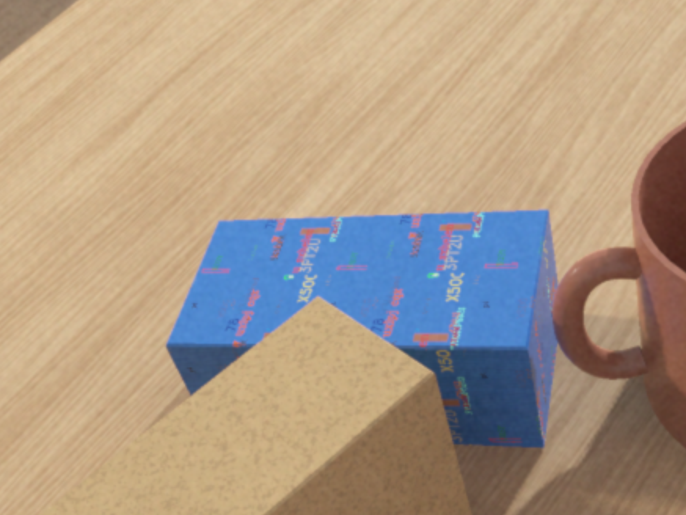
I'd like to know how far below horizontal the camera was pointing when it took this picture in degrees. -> Roughly 41°.
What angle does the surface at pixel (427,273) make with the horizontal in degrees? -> Roughly 0°.
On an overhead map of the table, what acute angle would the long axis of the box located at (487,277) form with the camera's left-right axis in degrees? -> Roughly 13°.
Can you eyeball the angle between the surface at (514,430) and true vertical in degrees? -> Roughly 0°.
